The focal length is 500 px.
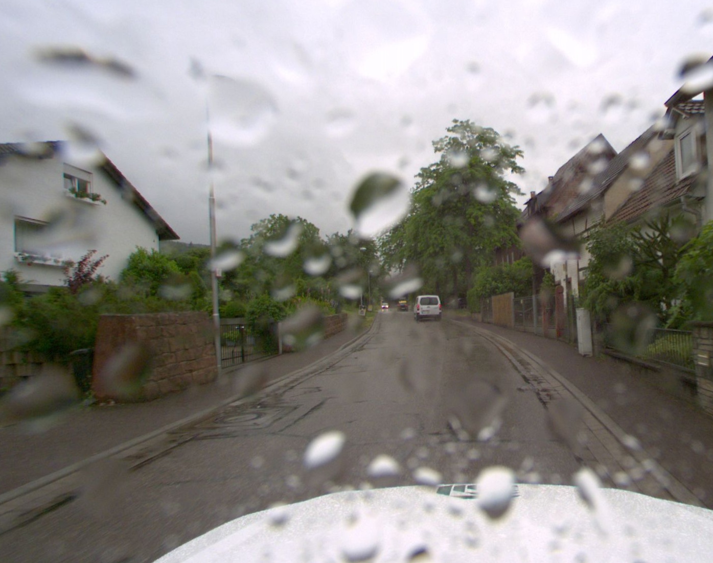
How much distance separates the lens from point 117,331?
921cm

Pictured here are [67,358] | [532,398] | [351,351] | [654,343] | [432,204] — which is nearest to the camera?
[532,398]

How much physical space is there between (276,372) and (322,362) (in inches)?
74.5

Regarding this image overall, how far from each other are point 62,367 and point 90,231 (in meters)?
12.7

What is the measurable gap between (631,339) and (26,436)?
9450mm

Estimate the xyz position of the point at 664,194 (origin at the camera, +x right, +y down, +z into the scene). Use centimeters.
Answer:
(825, -235, 1193)

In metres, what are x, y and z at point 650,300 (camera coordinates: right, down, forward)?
(5.81, 0.36, 8.79)

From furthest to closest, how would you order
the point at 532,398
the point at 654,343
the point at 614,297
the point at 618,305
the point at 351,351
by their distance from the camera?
the point at 351,351
the point at 618,305
the point at 614,297
the point at 654,343
the point at 532,398

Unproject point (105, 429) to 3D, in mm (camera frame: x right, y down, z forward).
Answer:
(-3078, 1884, 7199)

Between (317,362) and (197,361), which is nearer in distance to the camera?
(197,361)

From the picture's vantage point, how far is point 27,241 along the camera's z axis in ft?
67.3

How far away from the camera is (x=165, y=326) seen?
994 centimetres

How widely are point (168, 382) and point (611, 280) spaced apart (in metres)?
8.69

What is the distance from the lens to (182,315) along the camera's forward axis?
10.5 metres

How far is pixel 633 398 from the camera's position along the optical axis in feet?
19.6

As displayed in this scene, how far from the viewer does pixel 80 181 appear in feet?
75.7

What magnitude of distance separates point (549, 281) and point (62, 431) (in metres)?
21.3

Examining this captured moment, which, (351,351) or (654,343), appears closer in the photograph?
(654,343)

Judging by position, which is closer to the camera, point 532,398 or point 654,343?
point 532,398

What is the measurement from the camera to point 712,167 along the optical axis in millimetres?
9781

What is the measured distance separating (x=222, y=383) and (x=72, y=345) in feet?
10.2

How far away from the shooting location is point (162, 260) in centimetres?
2453

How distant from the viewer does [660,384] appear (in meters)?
6.29
